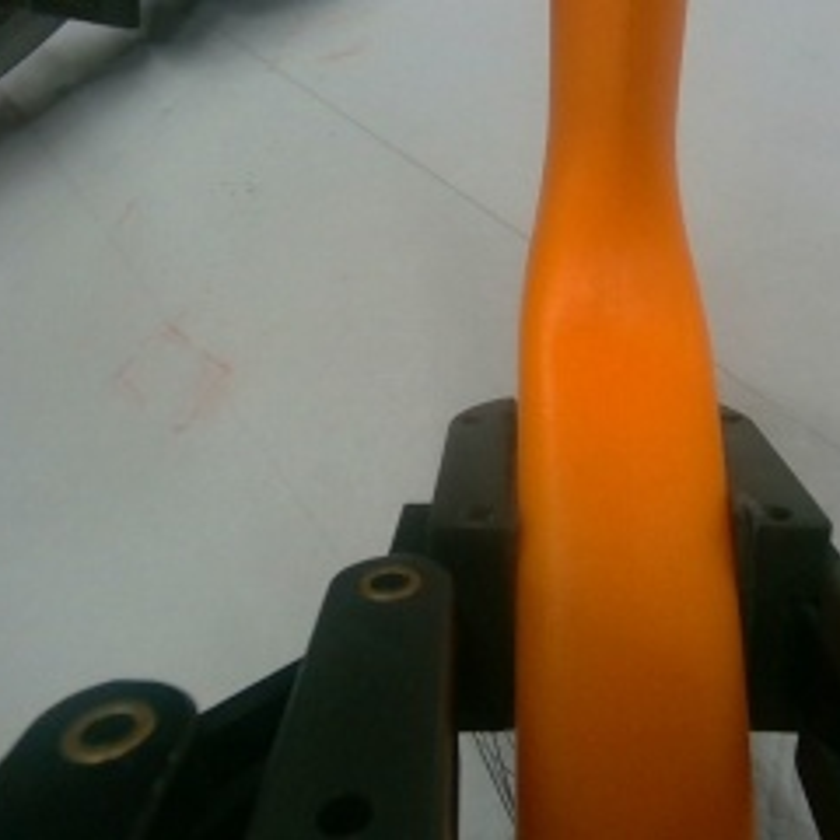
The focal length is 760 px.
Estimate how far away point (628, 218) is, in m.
0.093
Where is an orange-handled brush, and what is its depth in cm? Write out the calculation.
Location: (628, 526)
Edges: (519, 420), (719, 420)
Size in the image = 719 − 519 = 200 px
Physical size ≈ 2.3 cm
Depth = focal length × physical size ÷ size in the image = 760 × 2.3 ÷ 200 = 8.7 cm
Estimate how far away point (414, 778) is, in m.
0.049
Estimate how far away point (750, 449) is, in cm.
9.3
